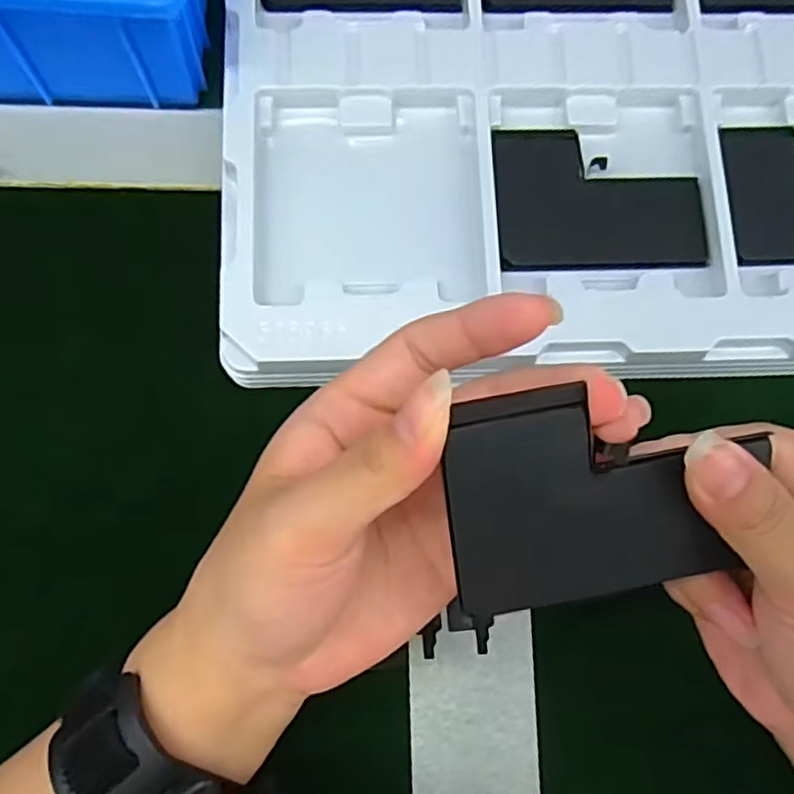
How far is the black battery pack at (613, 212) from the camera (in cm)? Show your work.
Edges: (495, 199), (701, 195)
True size ≈ 9.1 cm
Size in the image = √((701 - 495)² + (199 - 195)²) = 206 px
Focal length ≈ 680 px
Depth = focal length · true size / size in the image = 680 · 9.1 / 206 = 30.0 cm
